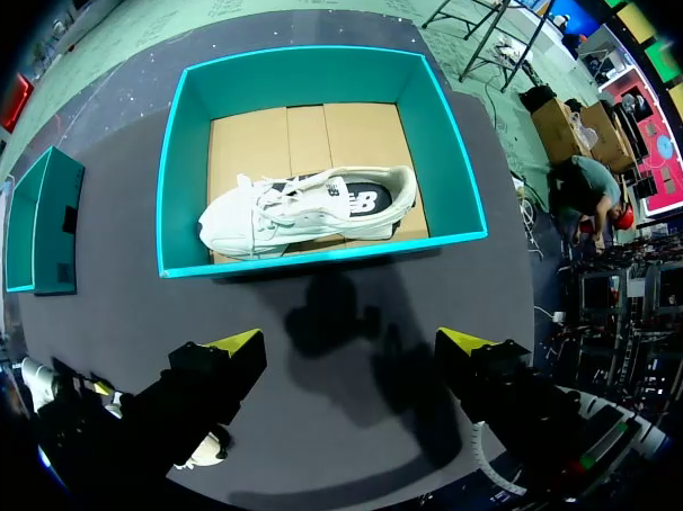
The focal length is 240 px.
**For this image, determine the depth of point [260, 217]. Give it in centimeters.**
26.3

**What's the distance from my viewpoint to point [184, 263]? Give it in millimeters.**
242

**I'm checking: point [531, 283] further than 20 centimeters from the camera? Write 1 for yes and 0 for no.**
1

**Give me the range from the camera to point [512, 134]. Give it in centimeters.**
138.5

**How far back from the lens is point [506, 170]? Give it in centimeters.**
43.0

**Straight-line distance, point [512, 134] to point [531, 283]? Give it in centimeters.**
171.5

